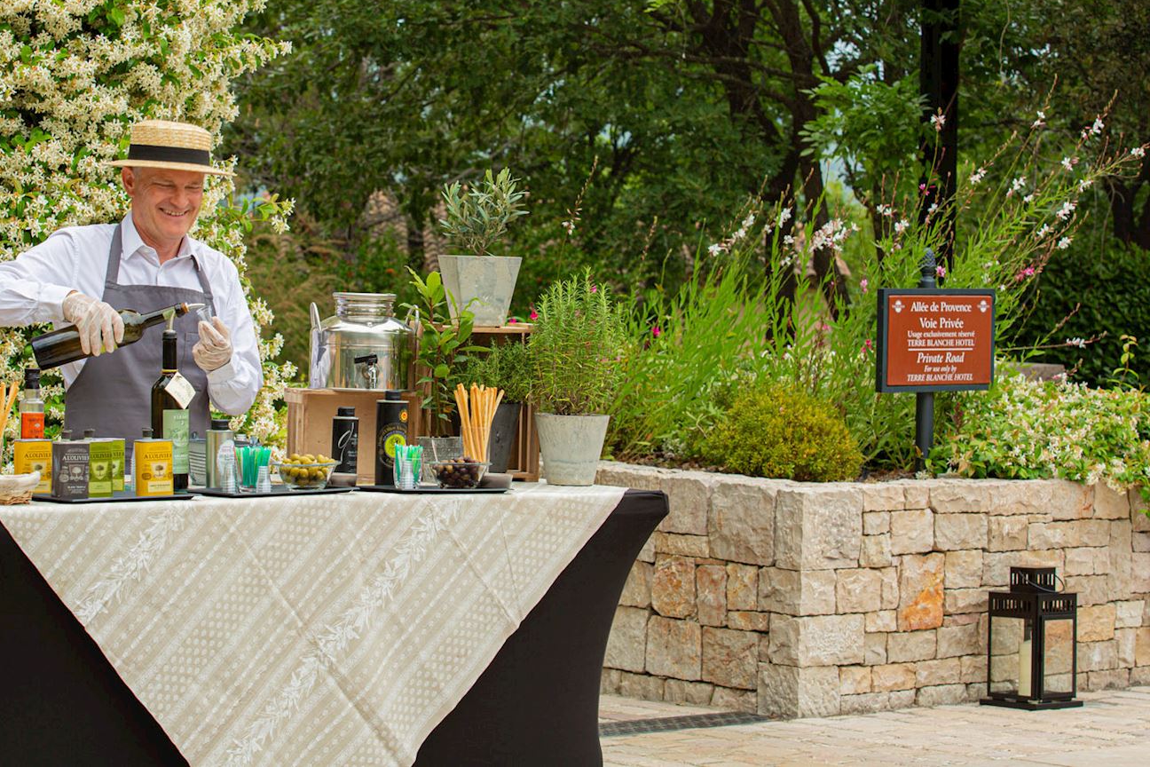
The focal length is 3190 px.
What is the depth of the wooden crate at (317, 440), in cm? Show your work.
Opposite edges: (287, 435), (418, 435)
Actual size ≈ 35.6 cm
Apparent size = 418 - 287 = 131 px
Distance from the camera = focal length · actual size / apparent size = 3190 · 35.6 / 131 = 866.9 cm
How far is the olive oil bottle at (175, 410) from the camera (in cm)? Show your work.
Opposite edges: (174, 331), (174, 491)
Actual size ≈ 37.6 cm
Apparent size = 491 - 331 = 160 px
Distance from the camera = focal length · actual size / apparent size = 3190 · 37.6 / 160 = 749.6 cm
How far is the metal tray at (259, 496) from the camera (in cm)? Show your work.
Opposite edges: (192, 494), (357, 487)
Actual size ≈ 38.5 cm
Apparent size = √((357 - 192)² + (494 - 487)²) = 165 px
Distance from the camera = focal length · actual size / apparent size = 3190 · 38.5 / 165 = 744.3 cm
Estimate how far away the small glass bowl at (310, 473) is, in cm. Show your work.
Opposite edges: (278, 468), (335, 466)
Actual size ≈ 14.0 cm
Apparent size = √((335 - 278)² + (468 - 466)²) = 57 px
Distance from the camera = focal length · actual size / apparent size = 3190 · 14.0 / 57 = 783.5 cm
